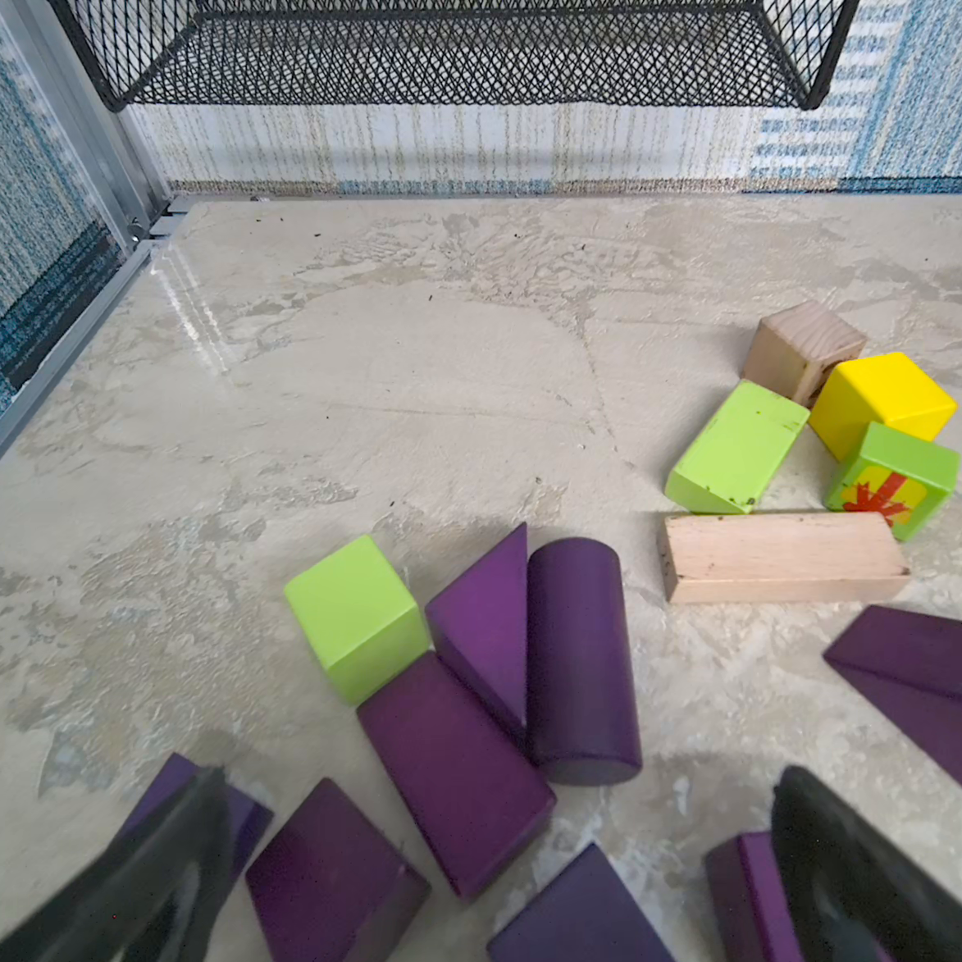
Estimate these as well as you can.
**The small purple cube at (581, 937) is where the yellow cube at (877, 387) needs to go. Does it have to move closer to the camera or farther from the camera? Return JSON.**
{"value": "closer"}

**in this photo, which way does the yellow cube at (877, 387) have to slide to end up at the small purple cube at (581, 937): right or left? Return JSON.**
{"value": "left"}

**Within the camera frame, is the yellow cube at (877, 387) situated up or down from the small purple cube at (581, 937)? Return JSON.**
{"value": "up"}

